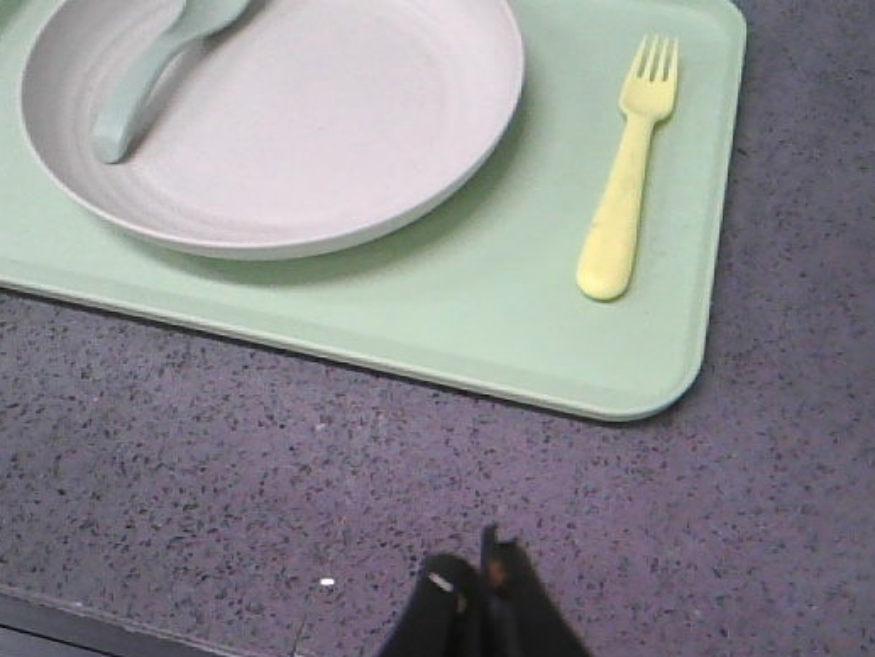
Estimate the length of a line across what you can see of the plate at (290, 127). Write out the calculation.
Actual size ≈ 20.5 cm
Opposite edges: (24, 130), (505, 130)
Size in pixels = 505 - 24 = 481 px
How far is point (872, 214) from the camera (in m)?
0.37
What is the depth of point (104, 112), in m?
0.38
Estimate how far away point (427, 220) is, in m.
0.37
